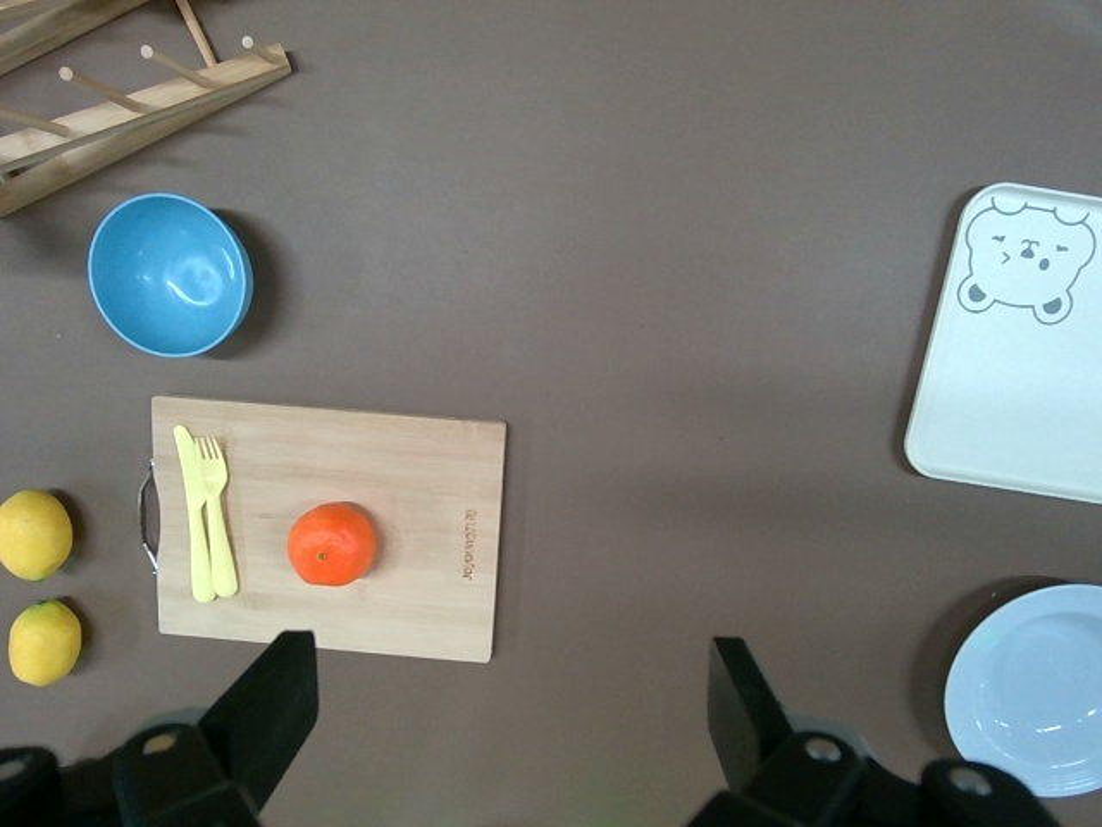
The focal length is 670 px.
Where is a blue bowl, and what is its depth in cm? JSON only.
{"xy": [169, 273], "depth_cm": 58.9}
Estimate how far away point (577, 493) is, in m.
0.64
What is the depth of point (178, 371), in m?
0.62
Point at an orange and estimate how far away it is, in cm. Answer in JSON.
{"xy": [333, 543], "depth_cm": 58.0}
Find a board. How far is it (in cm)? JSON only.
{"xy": [431, 466], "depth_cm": 62.1}
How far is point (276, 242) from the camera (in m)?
0.60
